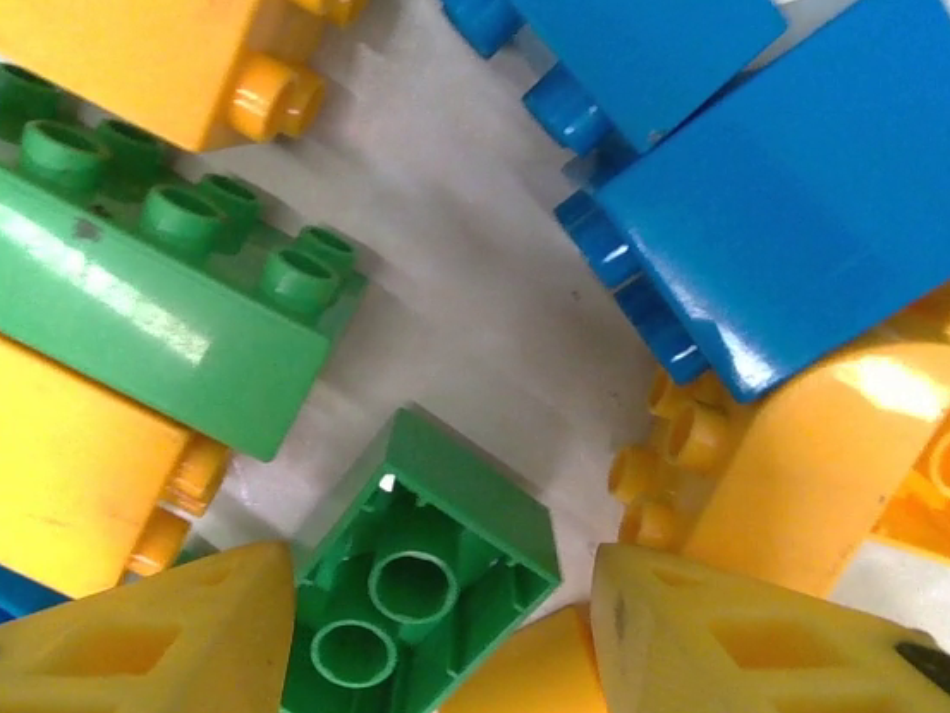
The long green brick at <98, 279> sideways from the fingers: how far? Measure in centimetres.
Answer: Best guess: 4 cm left.
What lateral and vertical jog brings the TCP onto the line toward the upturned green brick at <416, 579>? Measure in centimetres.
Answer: The offset is 0 cm left and 1 cm down.
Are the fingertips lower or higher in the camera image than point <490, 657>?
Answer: In the camera image, the fingertips appear higher than point <490, 657>.
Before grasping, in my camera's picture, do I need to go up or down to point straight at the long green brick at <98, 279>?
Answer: Go up.
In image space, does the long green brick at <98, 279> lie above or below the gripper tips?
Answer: The long green brick at <98, 279> appears above the gripper tips in the image.
